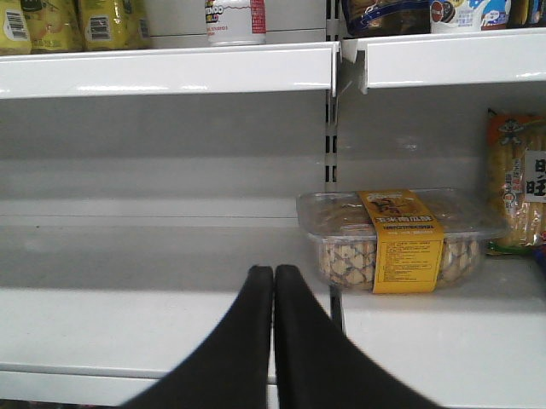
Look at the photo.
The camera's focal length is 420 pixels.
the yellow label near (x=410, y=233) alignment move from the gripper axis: 15.8 cm to the right / 14.5 cm down
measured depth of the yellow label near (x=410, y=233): 47.4 cm
